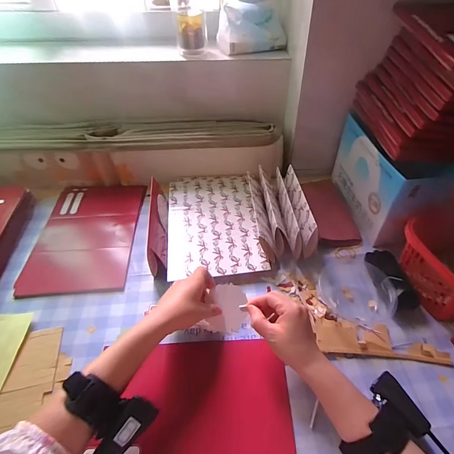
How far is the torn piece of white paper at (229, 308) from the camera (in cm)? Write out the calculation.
Edge pixels: (232, 284), (214, 332)
Real span ≈ 7.9 cm
Span in the image = √((232 - 214)² + (332 - 284)²) = 51 px
Focal length ≈ 300 px
Depth = focal length × real span / span in the image = 300 × 7.9 / 51 = 46.5 cm
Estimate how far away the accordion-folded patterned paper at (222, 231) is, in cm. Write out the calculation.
Edge pixels: (147, 237), (314, 217)
Real span ≈ 32.5 cm
Span in the image = √((314 - 147)² + (237 - 217)²) = 168 px
Depth = focal length × real span / span in the image = 300 × 32.5 / 168 = 58.0 cm
